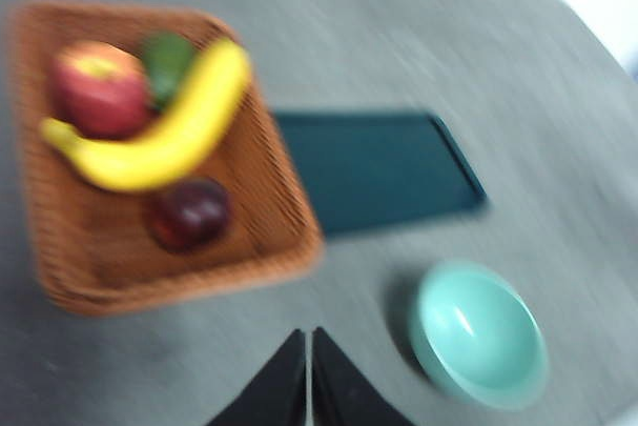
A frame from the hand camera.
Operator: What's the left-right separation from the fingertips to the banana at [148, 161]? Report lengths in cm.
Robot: left by 12.6
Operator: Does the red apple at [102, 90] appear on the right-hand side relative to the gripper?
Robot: no
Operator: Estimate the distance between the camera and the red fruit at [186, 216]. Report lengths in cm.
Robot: 35.2
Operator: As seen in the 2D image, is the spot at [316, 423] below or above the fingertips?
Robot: below
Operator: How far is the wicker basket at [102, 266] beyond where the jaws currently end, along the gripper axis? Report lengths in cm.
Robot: 22.5
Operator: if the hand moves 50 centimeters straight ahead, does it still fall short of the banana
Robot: no
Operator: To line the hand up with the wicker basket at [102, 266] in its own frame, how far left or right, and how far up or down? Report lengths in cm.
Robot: left by 15.8 and down by 8.4
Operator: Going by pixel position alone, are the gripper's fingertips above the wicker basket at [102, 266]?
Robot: no
